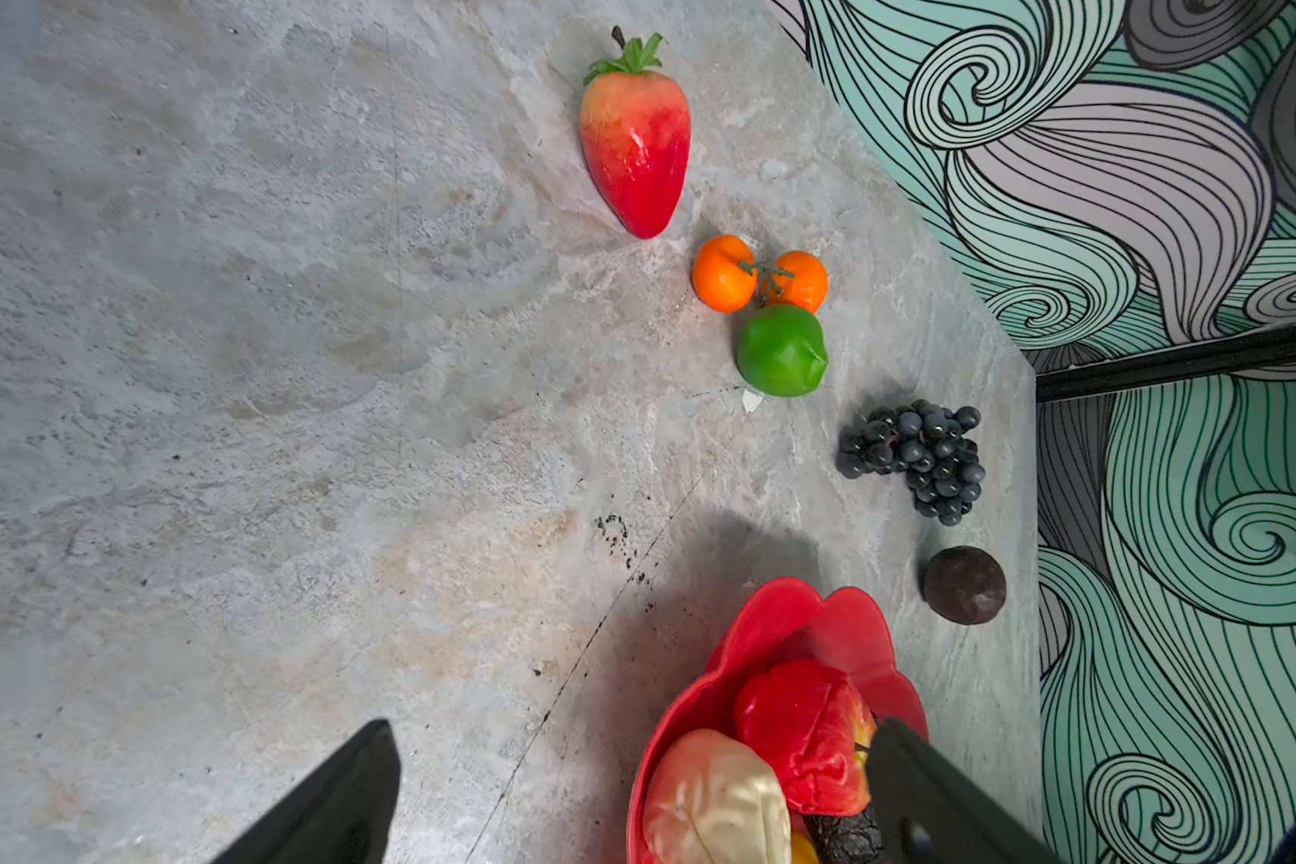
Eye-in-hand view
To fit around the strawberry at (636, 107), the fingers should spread 2.2 inches.
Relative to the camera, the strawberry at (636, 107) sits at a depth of 9.8 inches.
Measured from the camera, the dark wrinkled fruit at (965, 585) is 16.5 inches away.
